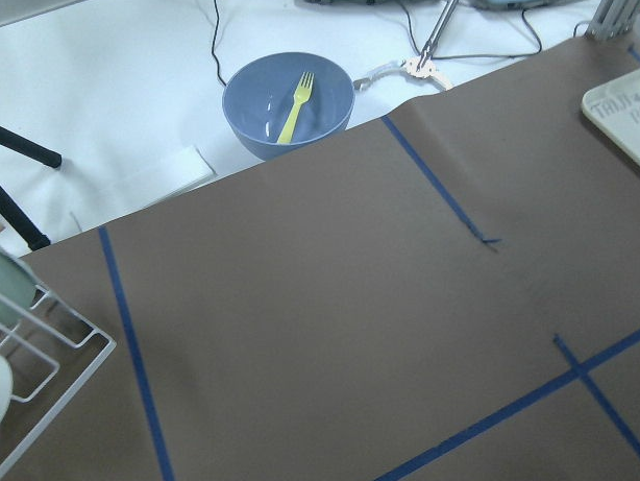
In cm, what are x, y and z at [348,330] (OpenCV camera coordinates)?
(3.0, 9.5, 51.4)

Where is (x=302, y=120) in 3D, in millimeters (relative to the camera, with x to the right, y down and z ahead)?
(-27, -189, 764)

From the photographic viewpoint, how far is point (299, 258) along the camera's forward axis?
562mm

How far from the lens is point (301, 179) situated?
62.1 cm

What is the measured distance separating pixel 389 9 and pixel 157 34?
458mm

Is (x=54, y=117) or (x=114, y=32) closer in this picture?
(x=54, y=117)

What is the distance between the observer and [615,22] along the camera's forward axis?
2.369ft

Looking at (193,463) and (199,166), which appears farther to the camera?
(199,166)

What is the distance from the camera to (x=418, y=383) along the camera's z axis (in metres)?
0.48

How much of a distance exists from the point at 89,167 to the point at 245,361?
47.5 cm

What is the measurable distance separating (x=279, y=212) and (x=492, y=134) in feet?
1.01

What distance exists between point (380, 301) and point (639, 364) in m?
0.26

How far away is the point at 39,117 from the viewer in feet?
2.77

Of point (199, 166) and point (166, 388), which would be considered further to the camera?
point (199, 166)

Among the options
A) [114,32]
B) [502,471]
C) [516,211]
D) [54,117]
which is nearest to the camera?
[502,471]

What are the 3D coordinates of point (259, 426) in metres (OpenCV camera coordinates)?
(-0.059, 0.178, 0.465)

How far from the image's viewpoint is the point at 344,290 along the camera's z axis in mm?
538

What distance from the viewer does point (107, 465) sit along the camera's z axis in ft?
1.48

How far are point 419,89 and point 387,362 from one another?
1.751 ft

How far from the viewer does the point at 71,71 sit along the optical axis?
0.90 metres

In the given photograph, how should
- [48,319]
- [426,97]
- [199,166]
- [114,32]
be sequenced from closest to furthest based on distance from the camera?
1. [48,319]
2. [426,97]
3. [199,166]
4. [114,32]

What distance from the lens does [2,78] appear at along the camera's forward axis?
90.1 centimetres

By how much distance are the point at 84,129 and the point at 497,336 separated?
2.383ft
